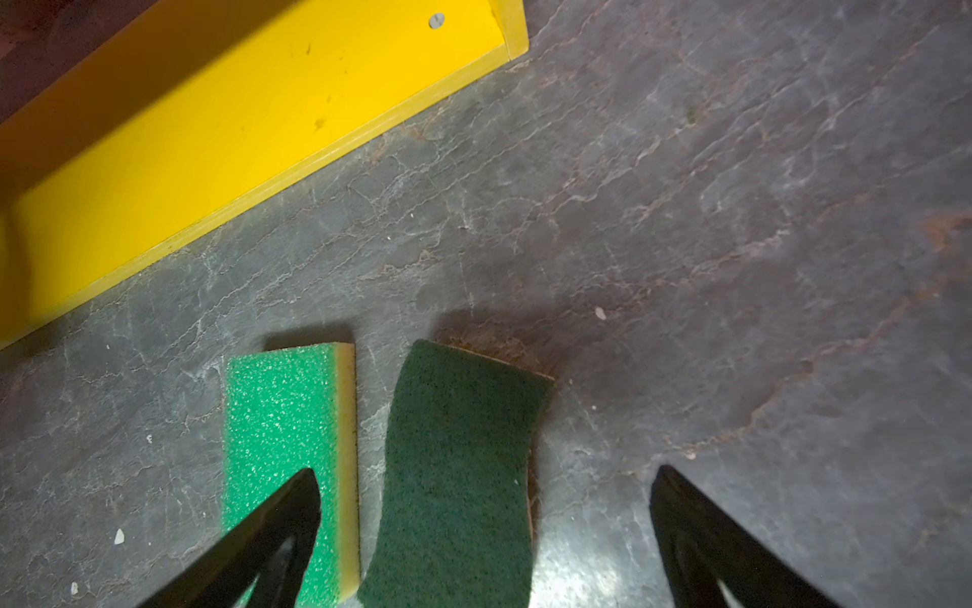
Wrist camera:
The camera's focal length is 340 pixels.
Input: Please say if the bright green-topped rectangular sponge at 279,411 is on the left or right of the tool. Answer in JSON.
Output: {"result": "left"}
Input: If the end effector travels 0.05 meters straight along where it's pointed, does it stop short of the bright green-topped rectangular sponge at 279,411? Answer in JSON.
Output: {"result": true}
